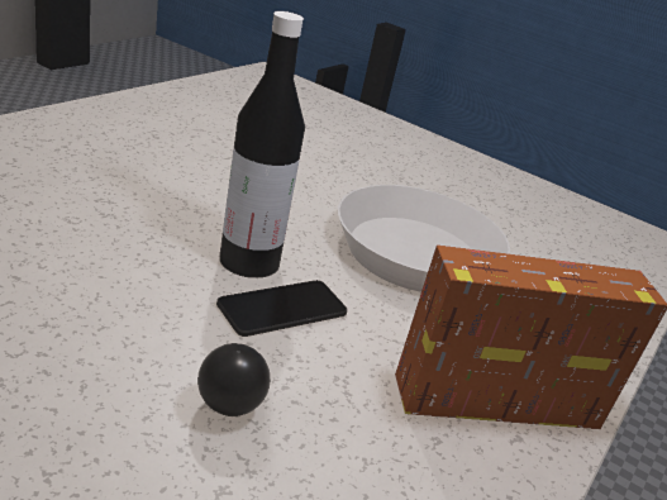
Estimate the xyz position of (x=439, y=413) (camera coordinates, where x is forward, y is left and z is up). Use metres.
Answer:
(0.711, -0.107, -0.164)

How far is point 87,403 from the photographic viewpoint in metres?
0.638

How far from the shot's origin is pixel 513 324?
0.659 metres

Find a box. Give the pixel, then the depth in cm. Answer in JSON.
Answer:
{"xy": [524, 338], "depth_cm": 66.9}

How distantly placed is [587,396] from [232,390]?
362 millimetres

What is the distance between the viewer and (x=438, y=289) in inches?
25.78

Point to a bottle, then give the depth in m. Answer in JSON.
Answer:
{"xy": [265, 161], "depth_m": 0.784}

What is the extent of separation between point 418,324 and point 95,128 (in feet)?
2.247

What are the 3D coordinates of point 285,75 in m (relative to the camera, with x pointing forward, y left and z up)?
(0.760, 0.051, 0.184)

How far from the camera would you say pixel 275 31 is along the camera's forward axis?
2.430ft

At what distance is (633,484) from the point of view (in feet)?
6.509

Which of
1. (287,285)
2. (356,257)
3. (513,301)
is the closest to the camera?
(513,301)

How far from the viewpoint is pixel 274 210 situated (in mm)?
820

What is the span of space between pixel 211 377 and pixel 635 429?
193.7 cm

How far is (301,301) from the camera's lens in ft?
2.707

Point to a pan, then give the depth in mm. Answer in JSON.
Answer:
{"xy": [411, 231], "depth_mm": 1041}

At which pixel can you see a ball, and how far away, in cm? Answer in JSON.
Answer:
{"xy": [233, 380], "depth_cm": 62.1}

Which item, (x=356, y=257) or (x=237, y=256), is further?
(x=356, y=257)

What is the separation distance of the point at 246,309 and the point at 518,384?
11.88 inches

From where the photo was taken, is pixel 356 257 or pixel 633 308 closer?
pixel 633 308

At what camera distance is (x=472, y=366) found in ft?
2.237
